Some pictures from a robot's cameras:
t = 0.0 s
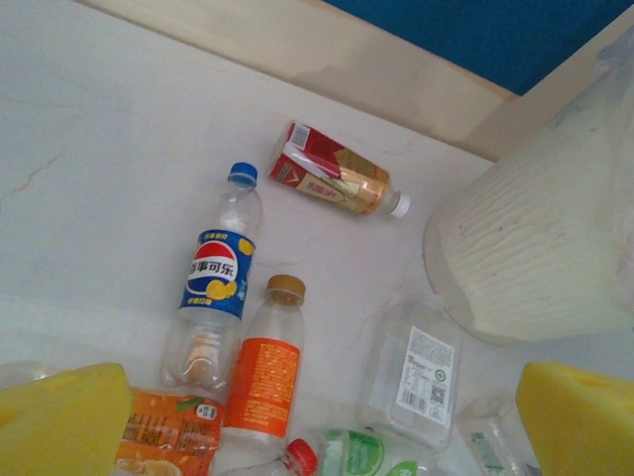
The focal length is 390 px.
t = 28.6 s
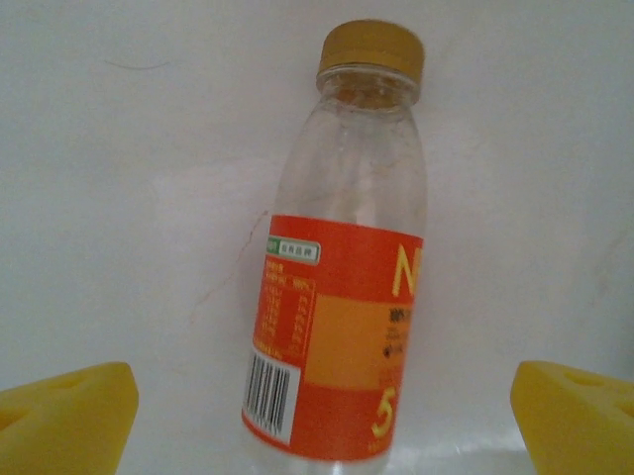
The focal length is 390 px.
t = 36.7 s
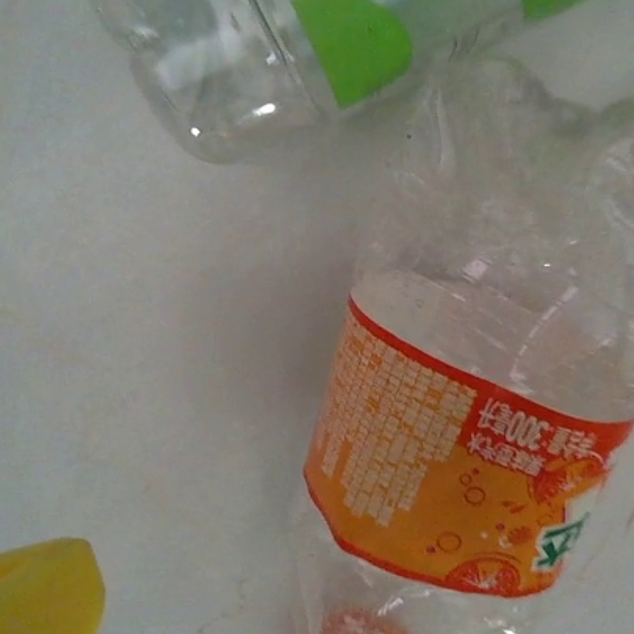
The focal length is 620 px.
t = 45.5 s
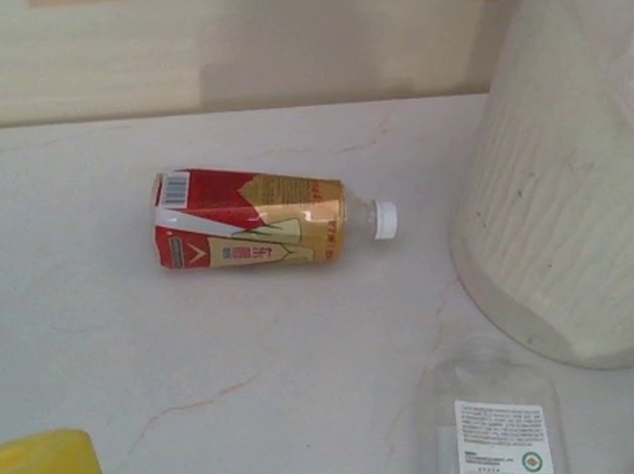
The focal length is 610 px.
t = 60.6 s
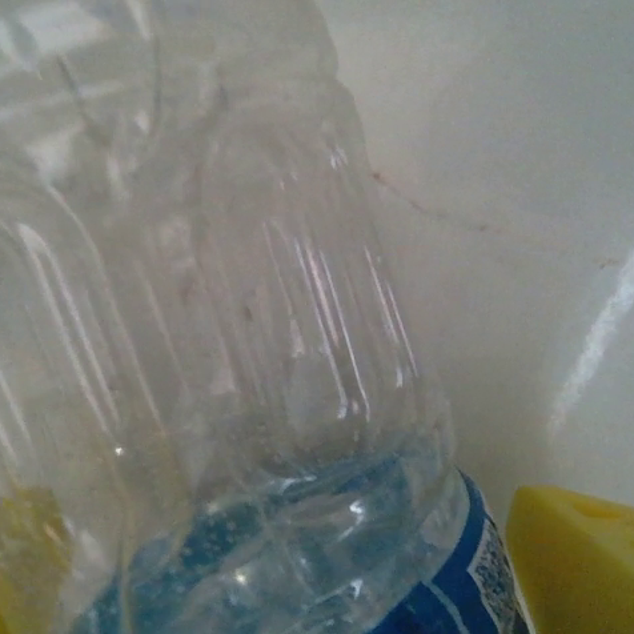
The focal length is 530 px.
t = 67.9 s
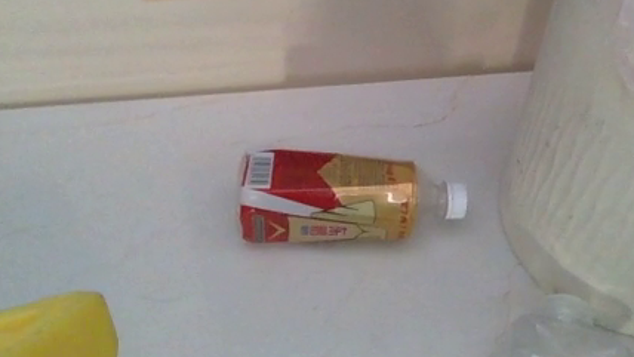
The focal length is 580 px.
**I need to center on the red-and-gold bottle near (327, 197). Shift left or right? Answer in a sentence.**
The red-and-gold bottle near (327, 197) is positioned to the gripper's left.

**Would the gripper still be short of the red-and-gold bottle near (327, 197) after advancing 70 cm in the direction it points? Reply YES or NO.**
NO.

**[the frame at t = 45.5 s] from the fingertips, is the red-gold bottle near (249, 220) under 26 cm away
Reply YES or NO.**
NO.

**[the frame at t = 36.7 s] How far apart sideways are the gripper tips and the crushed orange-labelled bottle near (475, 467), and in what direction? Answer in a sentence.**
The left-right offset of the crushed orange-labelled bottle near (475, 467) with respect to the end effector is 1.1 cm right.

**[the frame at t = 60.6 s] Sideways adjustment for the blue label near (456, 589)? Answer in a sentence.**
Laterally, the blue label near (456, 589) lies away from the gripper tips by 2.1 cm right.

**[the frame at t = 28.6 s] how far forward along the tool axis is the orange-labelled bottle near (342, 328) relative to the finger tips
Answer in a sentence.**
The forward offset of the orange-labelled bottle near (342, 328) from the gripper's fingertips along the gripper's axis is 2.9 cm.

